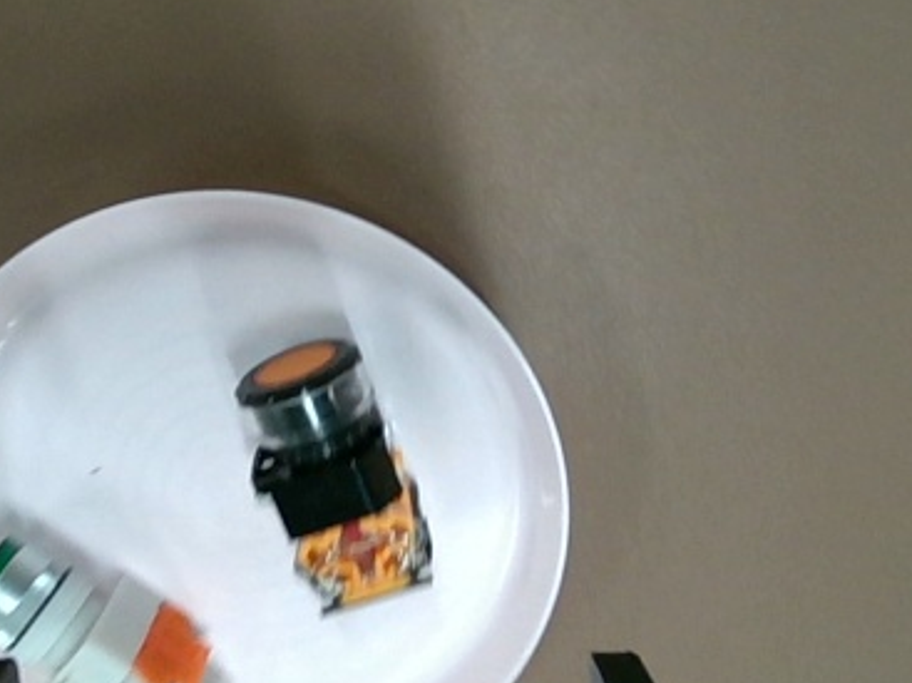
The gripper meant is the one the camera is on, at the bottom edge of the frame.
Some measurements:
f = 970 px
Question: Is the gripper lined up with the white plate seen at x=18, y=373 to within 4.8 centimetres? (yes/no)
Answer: no

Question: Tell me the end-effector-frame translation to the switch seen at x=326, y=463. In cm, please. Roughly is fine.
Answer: Shift 0 centimetres to the right, 1 centimetre up and 9 centimetres forward.

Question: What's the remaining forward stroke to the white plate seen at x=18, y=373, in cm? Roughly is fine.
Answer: 11 centimetres.

